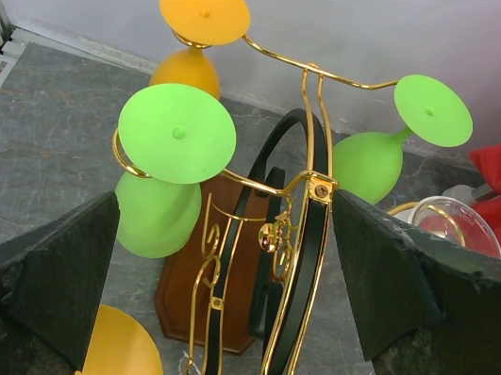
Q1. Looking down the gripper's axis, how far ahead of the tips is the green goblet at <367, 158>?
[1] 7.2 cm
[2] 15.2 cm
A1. [2] 15.2 cm

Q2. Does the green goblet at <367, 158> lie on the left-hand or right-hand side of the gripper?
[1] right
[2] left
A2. [1] right

